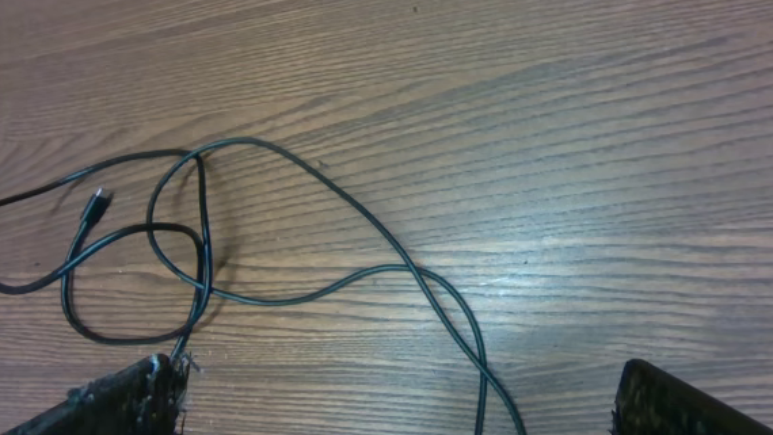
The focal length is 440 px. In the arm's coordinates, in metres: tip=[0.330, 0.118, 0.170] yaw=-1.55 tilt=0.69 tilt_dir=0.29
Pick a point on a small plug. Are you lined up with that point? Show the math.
Small plug: at (101, 199)
Spot straight below the gripper: (470, 343)
Error right in the image ≈ -0.295 m
Error up in the image ≈ 0.107 m
Image right, in the arm's axes = (cos(yaw), sin(yaw)) = (cos(-1.55), sin(-1.55)) = (0.021, -1.000)
Image up, in the arm's axes = (-sin(yaw), cos(yaw)) = (1.000, 0.021)
Move = error right * image right + error up * image up = -0.295 * (0.021, -1.000) + 0.107 * (1.000, 0.021) = (0.101, 0.297) m
Target = tip + move = (0.330, 0.118) + (0.101, 0.297) = (0.431, 0.415) m
Distance to move = sqrt(0.101^2 + 0.297^2) = 0.314 m
Lined up (within 0.02 m)? 0.314 >= 0.02, so no
